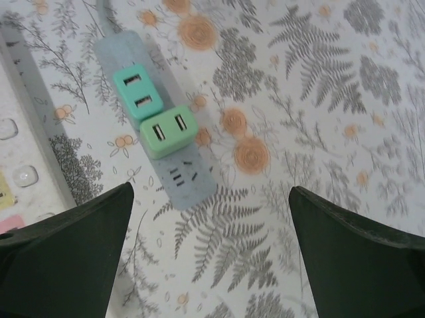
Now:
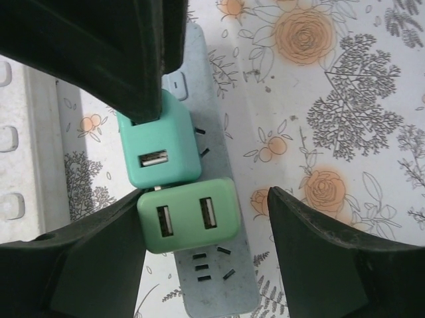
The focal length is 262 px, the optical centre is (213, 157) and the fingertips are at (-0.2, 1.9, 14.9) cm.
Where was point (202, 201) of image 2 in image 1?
[176, 118]
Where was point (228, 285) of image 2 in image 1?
[196, 182]
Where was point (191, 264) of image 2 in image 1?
[170, 177]
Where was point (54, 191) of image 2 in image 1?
[53, 162]
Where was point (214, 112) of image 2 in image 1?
[160, 82]
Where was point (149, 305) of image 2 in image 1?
[145, 226]
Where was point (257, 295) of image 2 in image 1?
[214, 183]
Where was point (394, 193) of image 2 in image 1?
[271, 114]
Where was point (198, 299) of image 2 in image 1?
[180, 197]
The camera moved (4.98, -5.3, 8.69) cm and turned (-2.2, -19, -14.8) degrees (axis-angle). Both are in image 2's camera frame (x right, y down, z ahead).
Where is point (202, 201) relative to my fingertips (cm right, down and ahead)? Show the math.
Match in image 1: (176, 118)
Lens distortion: small
Corrected for the turn = (176, 118) rotated by (2.2, 19, 14.8) degrees = (276, 110)
Shift in y = 110 - 201 = -91 px
Pixels from centre = 110 - 157 = -47 px
Depth = (focal length * move down - pixels from centre * move ahead) / shift = (262 * (-5.3) - (-47) * 8.69) / (-91) = (-1388.6 - (-408.43)) / (-91) = -980.17 / (-91) = 10.8 cm
Right of the camera = (x - centre x) * depth / focal length = (202 - 213) * 10.8 / 262 = -0.5 cm
Down from the camera = (y - centre y) * depth / focal length = (201 - 157) * 10.8 / 262 = 1.8 cm
From the fingertips = (right, down, depth) - fingertips = (-0.5, 1.8, 10.8) - (-0.2, 1.9, 14.9) = (-0.3, -0.1, -4.1) cm
Is that point where the fingertips would close? no
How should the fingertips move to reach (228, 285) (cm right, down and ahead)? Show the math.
Match in image 1: (196, 182)
Lens distortion: small
Corrected for the turn = (196, 182) rotated by (2.2, 19, 14.8) degrees = (279, 179)
Shift in y = 179 - 285 = -106 px
Pixels from centre = 179 - 157 = 22 px
Depth = (focal length * move down - pixels from centre * move ahead) / shift = (262 * (-5.3) - 22 * 8.69) / (-106) = (-1388.6 - 191.18) / (-106) = -1579.78 / (-106) = 14.9 cm
Right of the camera = (x - centre x) * depth / focal length = (228 - 213) * 14.9 / 262 = 0.9 cm
Down from the camera = (y - centre y) * depth / focal length = (285 - 157) * 14.9 / 262 = 7.3 cm
From the fingertips = (right, down, depth) - fingertips = (0.9, 7.3, 14.9) - (-0.2, 1.9, 14.9) = (1.1, 5.4, 0.0) cm
Is that point where the fingertips would close? no
